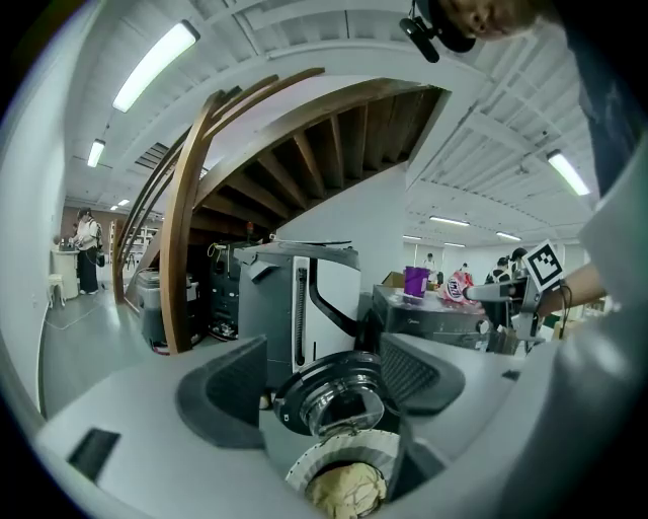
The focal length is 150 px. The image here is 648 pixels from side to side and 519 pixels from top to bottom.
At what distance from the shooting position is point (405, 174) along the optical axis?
176.5 cm

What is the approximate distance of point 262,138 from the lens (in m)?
0.766

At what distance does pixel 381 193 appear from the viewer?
182.3 centimetres

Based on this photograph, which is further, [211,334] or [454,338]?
[211,334]

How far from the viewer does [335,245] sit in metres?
0.977

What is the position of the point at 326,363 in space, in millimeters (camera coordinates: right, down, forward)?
(15, 327, 443)

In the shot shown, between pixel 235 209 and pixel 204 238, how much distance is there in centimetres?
48.2

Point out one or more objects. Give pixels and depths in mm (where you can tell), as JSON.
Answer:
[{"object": "wooden staircase", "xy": [295, 131], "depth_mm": 746}, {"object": "clothes", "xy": [348, 493]}]

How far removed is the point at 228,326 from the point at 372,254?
1.861 meters

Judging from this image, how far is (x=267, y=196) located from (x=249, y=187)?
0.304 metres

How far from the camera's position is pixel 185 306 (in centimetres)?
89.0

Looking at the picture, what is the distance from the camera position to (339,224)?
1.919 metres

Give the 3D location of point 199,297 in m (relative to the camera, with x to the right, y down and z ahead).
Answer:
(-1.249, 0.351, 1.295)

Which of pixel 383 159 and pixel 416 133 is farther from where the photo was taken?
pixel 383 159

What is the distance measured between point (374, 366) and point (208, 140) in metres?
1.741

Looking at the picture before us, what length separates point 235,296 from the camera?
53.19 inches

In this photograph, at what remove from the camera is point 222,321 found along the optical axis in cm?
136.6

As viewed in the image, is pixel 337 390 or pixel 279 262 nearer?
pixel 337 390
